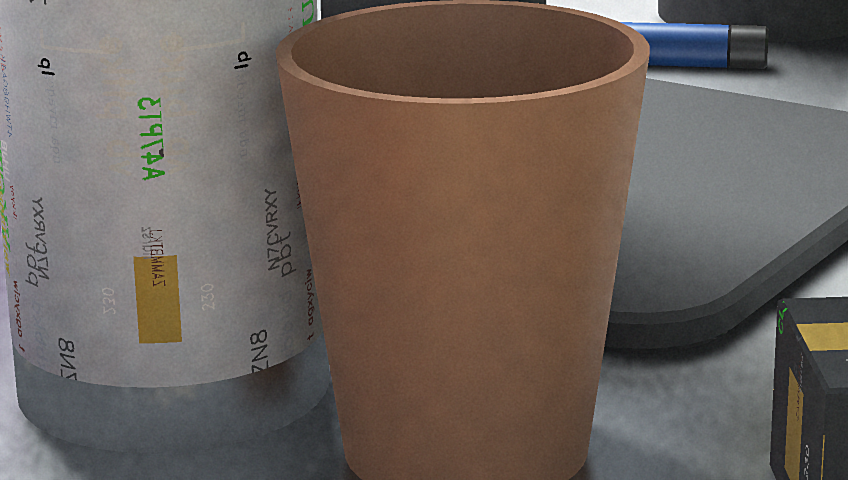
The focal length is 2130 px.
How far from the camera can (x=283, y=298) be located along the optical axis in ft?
1.453

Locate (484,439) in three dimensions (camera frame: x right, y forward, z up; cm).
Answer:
(1.2, 41.1, -3.8)

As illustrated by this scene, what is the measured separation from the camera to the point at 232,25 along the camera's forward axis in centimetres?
41.5

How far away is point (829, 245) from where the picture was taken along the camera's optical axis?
534 mm

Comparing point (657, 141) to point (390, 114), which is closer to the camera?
point (390, 114)

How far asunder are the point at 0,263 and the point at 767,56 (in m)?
0.270

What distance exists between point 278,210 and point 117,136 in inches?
1.50

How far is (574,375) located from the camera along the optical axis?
41.5 cm

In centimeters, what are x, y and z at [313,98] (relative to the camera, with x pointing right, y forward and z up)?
(-2.0, 39.1, 2.6)

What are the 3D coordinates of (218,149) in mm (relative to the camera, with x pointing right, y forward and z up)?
(-41, 422, 18)

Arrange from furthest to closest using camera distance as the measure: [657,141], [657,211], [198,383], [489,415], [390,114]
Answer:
[657,141], [657,211], [198,383], [489,415], [390,114]

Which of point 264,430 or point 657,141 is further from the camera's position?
point 657,141

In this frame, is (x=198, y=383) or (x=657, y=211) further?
(x=657, y=211)

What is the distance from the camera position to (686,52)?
0.690 metres

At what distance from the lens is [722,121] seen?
0.611 m

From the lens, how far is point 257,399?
0.445 meters

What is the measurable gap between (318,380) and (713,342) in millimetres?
94

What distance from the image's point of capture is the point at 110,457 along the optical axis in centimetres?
44.0

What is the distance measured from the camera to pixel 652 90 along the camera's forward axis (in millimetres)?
640

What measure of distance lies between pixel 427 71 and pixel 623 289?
8.2cm

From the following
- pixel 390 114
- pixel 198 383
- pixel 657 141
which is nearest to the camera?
pixel 390 114

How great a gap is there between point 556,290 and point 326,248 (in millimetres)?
45

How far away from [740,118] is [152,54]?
248 millimetres
